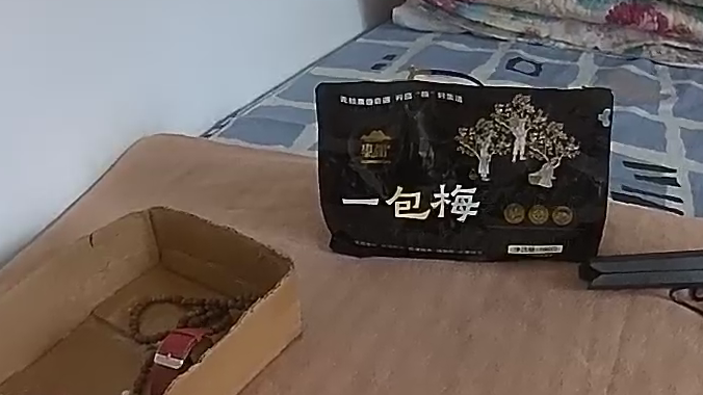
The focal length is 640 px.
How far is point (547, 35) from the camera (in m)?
1.086
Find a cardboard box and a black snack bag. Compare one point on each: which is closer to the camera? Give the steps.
Cardboard box: at (47, 340), depth ≈ 45.6 cm
Black snack bag: at (445, 172), depth ≈ 50.7 cm
Depths: 45.6 < 50.7
Closer to the camera: cardboard box
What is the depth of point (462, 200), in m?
0.515
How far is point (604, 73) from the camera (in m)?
0.961
